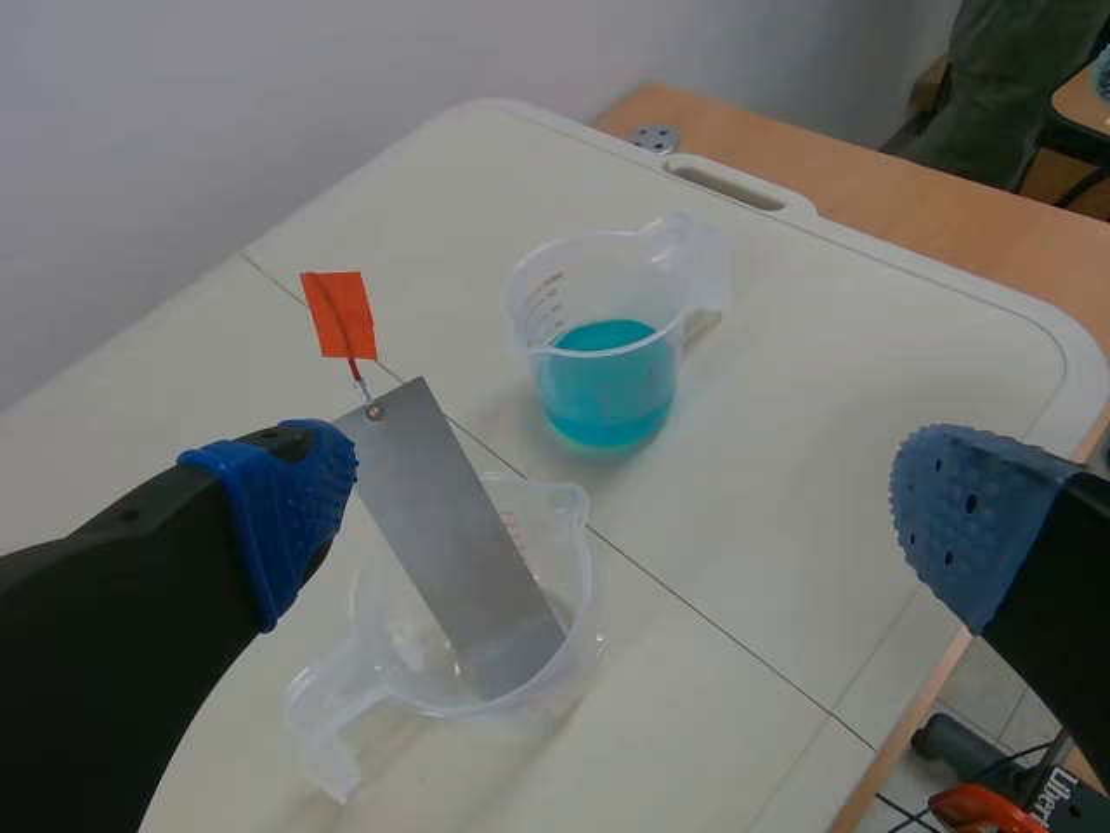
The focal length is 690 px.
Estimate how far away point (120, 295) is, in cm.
62.6
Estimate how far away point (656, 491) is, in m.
0.361
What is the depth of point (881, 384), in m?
0.373
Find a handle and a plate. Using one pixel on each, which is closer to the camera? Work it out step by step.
Handle: at (337, 313), depth ~ 23.4 cm
Plate: at (453, 540), depth ~ 28.3 cm
Depths: 23.4 < 28.3
Closer: handle
